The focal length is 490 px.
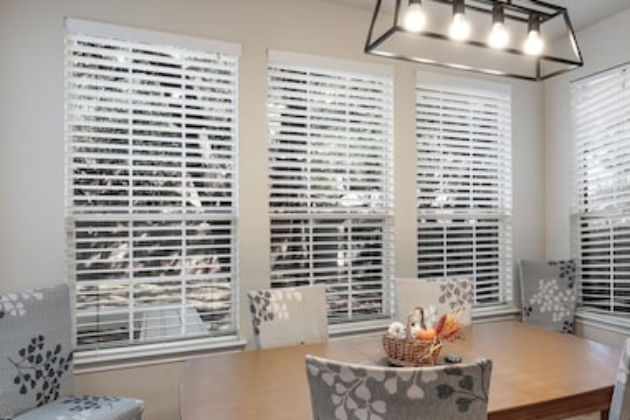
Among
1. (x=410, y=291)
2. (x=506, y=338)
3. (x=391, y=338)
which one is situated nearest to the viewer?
(x=391, y=338)

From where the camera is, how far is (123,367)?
299 centimetres

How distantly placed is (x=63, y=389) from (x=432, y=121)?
2980mm

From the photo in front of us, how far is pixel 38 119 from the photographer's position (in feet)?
9.58

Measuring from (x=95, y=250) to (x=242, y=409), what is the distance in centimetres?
179

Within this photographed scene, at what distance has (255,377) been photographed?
75.3 inches

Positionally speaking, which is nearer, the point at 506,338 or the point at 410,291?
the point at 506,338

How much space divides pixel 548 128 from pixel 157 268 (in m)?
3.33

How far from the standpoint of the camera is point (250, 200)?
3277 mm

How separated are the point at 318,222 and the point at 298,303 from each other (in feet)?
3.18

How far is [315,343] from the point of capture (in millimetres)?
2485

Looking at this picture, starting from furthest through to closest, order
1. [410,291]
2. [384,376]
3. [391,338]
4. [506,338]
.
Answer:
[410,291]
[506,338]
[391,338]
[384,376]

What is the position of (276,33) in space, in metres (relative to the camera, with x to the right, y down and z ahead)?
(-0.23, -1.17, 3.38)

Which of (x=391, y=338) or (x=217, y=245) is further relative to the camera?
(x=217, y=245)

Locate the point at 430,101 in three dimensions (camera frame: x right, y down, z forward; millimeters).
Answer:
(925, -851, 3813)

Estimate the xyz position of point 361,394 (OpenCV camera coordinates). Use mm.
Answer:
(118, 456, 1189)

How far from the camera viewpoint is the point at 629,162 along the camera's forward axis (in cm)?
337

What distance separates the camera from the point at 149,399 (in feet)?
9.95

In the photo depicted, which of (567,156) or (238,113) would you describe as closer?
(238,113)

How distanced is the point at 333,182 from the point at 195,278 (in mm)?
1120

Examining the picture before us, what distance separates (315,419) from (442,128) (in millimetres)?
3005

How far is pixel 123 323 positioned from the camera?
305cm

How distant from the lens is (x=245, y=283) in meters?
3.25
